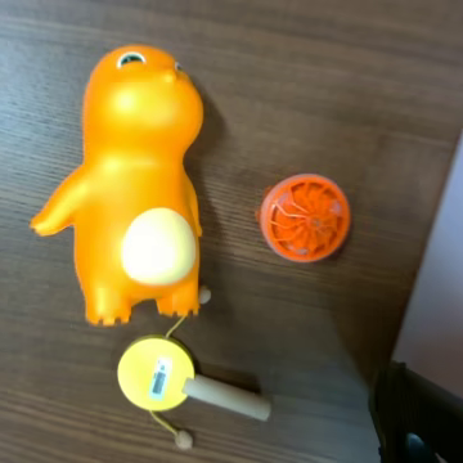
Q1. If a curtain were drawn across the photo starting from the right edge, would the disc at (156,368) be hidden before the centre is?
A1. no

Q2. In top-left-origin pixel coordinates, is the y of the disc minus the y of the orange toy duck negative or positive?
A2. positive

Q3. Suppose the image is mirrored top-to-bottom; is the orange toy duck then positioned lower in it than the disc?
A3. yes

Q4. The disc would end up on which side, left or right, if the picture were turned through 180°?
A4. right

